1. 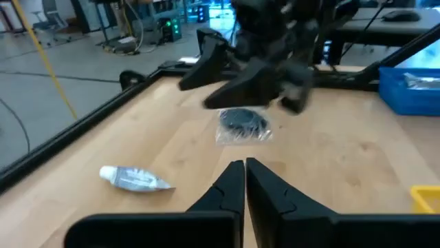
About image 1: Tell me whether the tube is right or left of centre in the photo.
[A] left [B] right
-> [A] left
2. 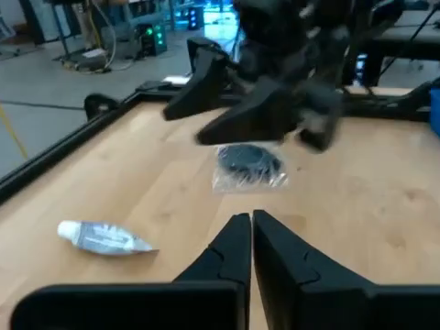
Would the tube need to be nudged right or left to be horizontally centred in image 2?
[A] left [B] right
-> [B] right
